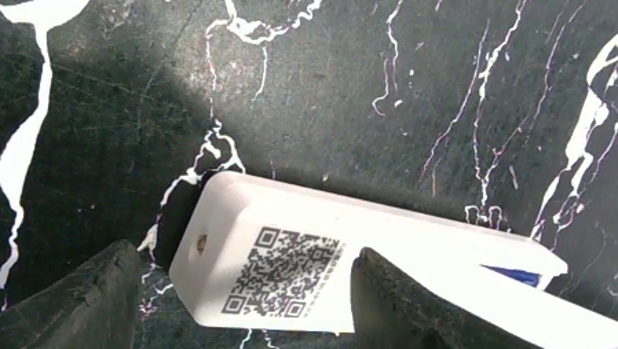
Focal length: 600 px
[INFO] lens-to-point (x=388, y=248) distance (centimetres): 17
[INFO] depth at point (x=525, y=26) (centimetres): 19
[INFO] point (x=241, y=201) → point (x=581, y=278) length (centimetres): 21
